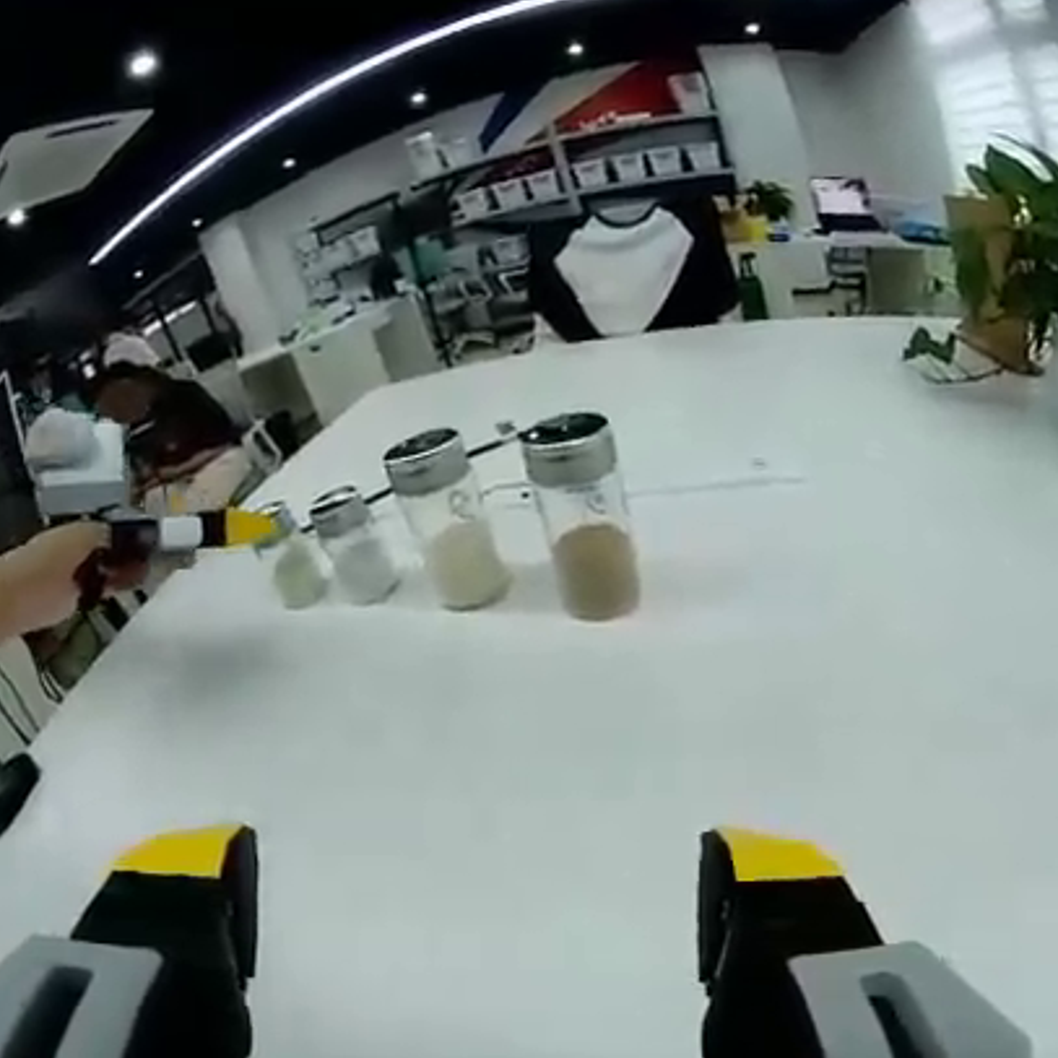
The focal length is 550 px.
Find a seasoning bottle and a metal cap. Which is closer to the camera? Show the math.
Seasoning bottle: pixel (435, 484), depth ≈ 34.3 cm
Metal cap: pixel (573, 445), depth ≈ 28.8 cm
Compare the depths: 28.8 < 34.3
Closer: metal cap
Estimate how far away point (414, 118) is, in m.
3.680
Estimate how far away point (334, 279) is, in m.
4.889
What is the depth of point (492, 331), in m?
4.408
